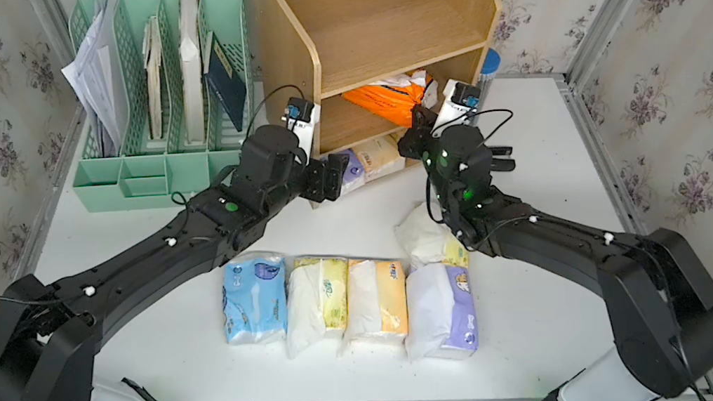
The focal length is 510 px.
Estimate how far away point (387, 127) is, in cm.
92.1
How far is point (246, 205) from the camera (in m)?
0.627
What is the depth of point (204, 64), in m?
1.006
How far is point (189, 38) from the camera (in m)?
0.915
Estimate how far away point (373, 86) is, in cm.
87.6
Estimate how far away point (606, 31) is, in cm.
114.5
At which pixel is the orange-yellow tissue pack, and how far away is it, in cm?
(375, 291), 84.1 cm
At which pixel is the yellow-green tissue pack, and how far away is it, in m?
(315, 286), 0.847 m
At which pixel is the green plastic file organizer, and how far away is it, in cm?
(153, 75), 97.2 cm
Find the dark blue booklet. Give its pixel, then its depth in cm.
(225, 88), 104.1 cm
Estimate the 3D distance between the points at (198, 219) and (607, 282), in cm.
41.8
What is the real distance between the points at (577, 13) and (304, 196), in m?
0.804
